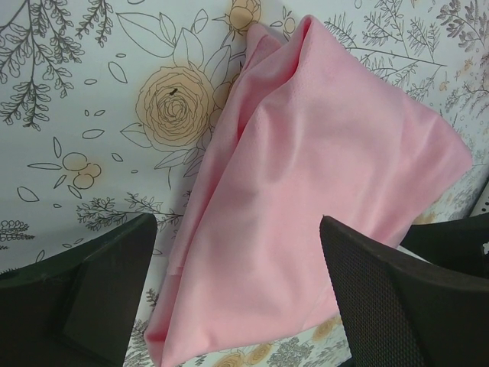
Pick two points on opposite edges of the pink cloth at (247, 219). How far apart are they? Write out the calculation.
Real span ≈ 20.9 cm
Edge pixels: (147, 329), (377, 79)
Span in pixels = sqrt((377 - 147)^2 + (329 - 79)^2) = 340 px
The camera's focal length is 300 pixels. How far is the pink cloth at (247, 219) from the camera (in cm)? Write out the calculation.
Depth = focal length * real span / span in pixels = 300 * 20.9 / 340 = 18.4 cm
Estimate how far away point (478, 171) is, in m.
0.444
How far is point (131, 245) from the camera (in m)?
0.118
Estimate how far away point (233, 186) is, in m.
0.157
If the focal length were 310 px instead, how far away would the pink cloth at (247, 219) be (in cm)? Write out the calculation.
Depth = focal length * real span / span in pixels = 310 * 20.9 / 340 = 19.1 cm
